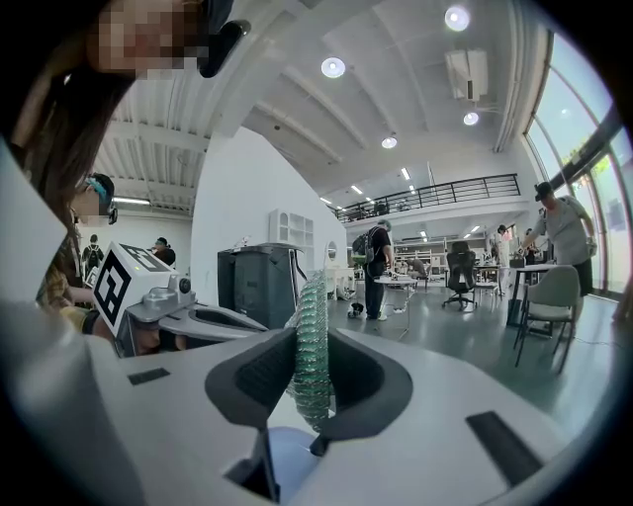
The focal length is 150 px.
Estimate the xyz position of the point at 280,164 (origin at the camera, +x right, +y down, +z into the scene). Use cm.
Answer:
(-72.6, -194.4, 285.0)

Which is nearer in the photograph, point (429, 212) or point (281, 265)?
point (281, 265)

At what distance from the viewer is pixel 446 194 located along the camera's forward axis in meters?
3.848

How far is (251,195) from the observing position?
2.274 metres

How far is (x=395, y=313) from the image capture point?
2150 millimetres

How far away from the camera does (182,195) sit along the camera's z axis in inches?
93.19

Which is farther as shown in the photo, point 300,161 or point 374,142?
point 300,161

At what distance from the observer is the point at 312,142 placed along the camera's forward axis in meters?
4.901

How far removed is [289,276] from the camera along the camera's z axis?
132.8 centimetres

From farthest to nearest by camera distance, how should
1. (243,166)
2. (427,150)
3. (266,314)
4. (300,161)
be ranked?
(300,161) → (427,150) → (243,166) → (266,314)

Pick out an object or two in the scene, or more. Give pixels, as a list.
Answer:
- scrubber [312, 337]
- plate [296, 458]

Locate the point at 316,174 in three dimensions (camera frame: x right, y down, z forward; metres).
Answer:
(0.079, -4.029, 6.854)

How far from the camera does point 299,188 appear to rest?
321.0 cm

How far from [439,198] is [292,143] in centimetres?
576.4

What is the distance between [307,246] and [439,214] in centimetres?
455.4

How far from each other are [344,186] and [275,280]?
247.18 inches

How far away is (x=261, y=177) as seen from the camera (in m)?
2.439

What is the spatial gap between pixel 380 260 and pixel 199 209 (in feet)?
7.141
